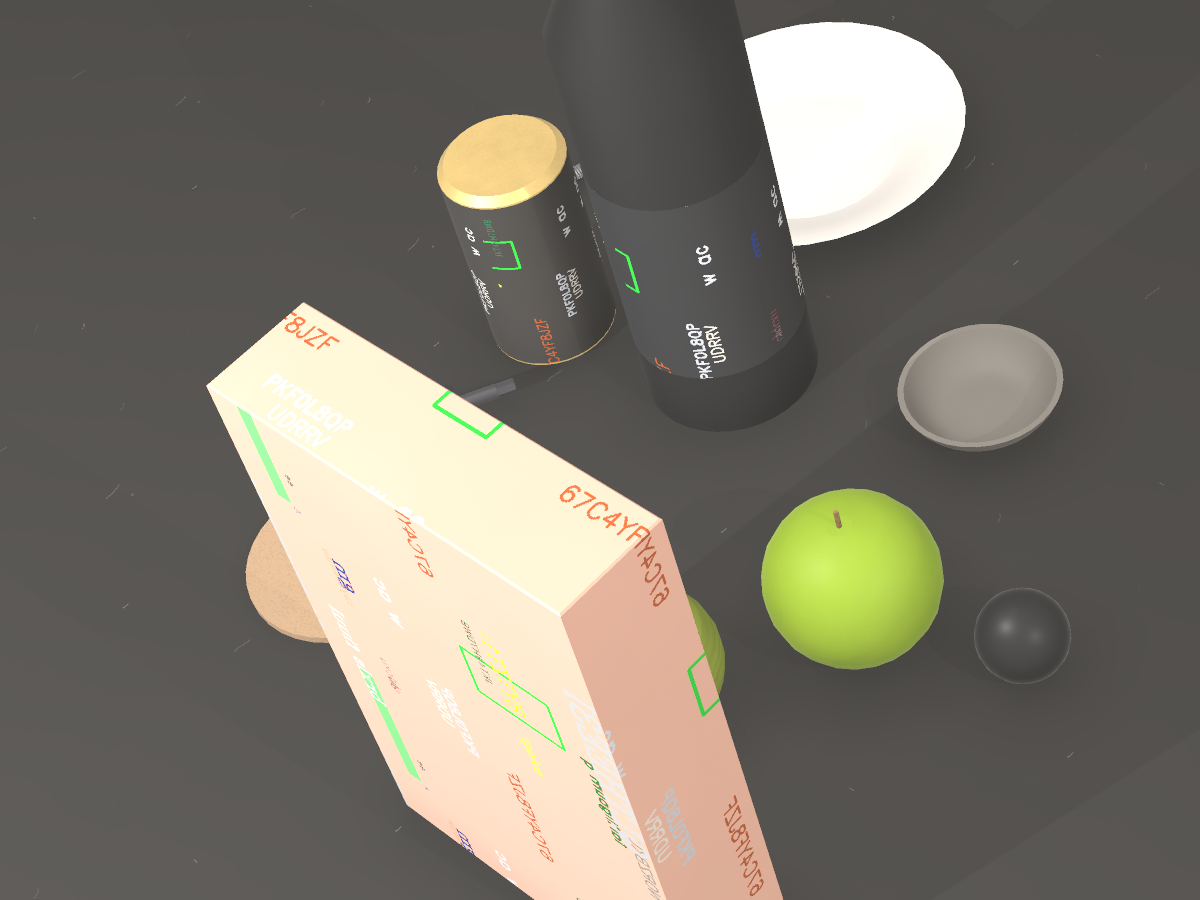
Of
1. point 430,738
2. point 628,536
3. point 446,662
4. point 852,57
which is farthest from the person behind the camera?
point 852,57

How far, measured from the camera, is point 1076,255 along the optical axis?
4.702ft

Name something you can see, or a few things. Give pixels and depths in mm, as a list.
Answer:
- box [498, 626]: 1028 mm
- can [527, 238]: 1392 mm

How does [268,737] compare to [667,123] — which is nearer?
[667,123]

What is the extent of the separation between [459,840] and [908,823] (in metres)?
0.202

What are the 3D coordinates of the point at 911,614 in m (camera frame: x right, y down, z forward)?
(0.138, 0.073, 1.249)

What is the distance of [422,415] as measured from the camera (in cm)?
104.9

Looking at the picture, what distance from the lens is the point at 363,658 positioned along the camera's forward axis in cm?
118.5

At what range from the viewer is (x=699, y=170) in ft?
4.196

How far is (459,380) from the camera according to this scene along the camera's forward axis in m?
1.471

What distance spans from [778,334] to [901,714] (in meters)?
0.208

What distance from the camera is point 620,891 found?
1144 mm

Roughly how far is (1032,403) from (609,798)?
1.291ft

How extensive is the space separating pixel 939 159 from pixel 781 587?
0.319 m

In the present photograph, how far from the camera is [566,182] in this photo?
1392 mm

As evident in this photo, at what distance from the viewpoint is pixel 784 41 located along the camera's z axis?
1.562 metres

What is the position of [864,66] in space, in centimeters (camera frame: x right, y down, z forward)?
(14.5, -21.0, 154.5)

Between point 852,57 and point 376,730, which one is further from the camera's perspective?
point 852,57
